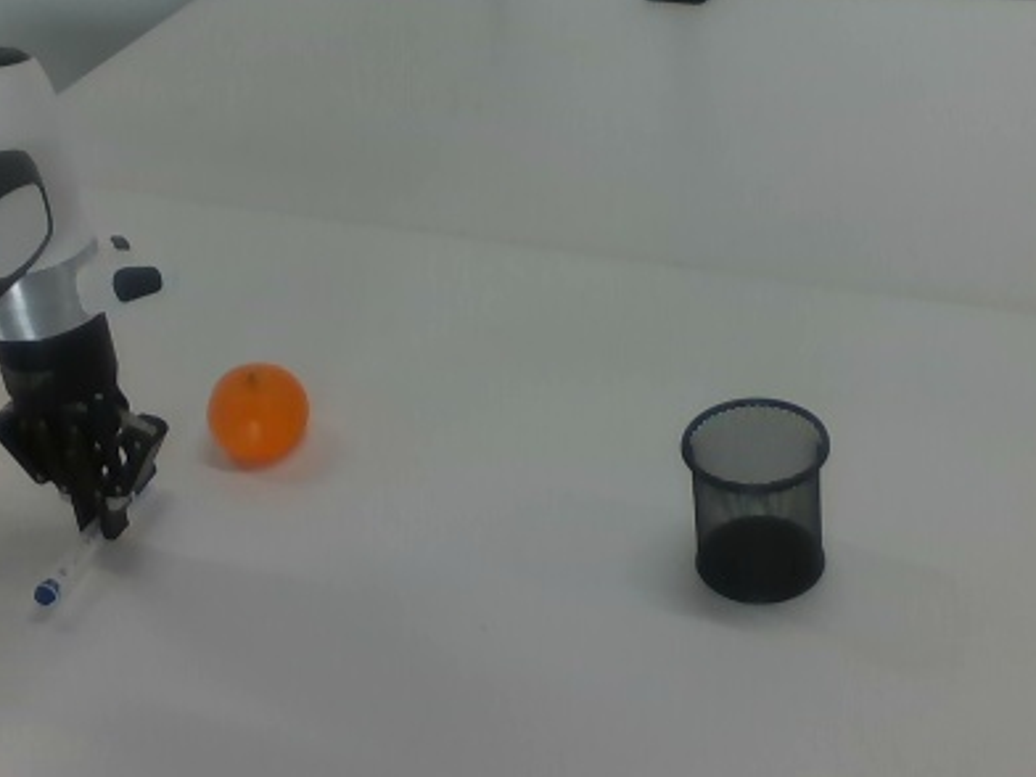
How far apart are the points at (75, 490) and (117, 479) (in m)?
0.047
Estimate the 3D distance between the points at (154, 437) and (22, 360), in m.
0.104
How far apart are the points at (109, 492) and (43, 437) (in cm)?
6.0
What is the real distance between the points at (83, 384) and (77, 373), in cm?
0.9
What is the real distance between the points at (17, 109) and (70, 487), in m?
0.293
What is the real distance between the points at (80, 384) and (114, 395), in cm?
3.3
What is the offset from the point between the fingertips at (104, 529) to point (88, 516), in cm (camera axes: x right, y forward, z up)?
-1.0, -0.7, 1.0
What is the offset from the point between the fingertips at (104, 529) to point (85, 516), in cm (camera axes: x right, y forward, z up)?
-1.1, -1.0, 1.1
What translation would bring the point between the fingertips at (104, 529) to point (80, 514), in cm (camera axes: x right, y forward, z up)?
-1.3, -1.5, 1.3
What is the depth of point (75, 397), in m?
1.050
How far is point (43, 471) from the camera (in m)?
1.120
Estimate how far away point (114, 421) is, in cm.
107.2
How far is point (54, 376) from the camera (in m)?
1.038
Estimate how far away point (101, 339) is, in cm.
105.9
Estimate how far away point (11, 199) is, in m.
0.922
